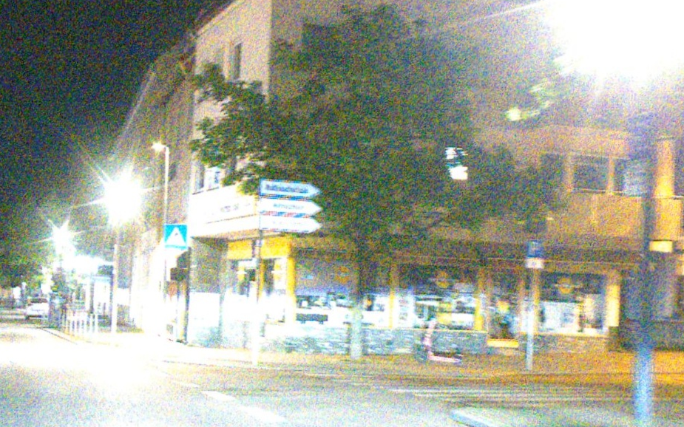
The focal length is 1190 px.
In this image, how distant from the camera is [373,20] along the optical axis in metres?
32.8

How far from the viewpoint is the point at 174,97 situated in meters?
46.6

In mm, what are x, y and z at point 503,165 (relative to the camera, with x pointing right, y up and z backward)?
(3691, 1052, -27919)

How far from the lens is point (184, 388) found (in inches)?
725

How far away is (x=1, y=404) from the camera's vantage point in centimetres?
1479

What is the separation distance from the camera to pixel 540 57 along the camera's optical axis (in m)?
34.7

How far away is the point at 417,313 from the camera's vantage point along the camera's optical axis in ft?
113

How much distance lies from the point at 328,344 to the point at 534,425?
808 inches

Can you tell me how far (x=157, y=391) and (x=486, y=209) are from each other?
11.7 metres

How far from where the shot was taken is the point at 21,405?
14.7 m

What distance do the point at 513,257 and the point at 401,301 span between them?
3.34m

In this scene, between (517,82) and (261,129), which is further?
(517,82)

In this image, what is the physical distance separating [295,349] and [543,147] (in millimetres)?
8964

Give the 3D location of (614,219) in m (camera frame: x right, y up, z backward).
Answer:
(7.47, -0.19, -33.77)

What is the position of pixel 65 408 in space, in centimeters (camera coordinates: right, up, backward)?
(-340, -228, -1437)

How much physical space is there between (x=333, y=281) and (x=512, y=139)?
635 cm

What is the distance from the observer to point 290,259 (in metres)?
32.8

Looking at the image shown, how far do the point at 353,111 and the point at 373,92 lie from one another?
3.39 metres

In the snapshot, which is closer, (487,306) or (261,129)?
(261,129)

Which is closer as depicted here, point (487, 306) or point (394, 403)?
point (394, 403)

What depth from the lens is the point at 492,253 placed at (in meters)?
33.3

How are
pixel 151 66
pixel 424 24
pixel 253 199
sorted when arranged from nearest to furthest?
1. pixel 424 24
2. pixel 253 199
3. pixel 151 66

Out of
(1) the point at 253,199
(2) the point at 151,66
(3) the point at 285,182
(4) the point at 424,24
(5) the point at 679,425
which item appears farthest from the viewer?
(2) the point at 151,66
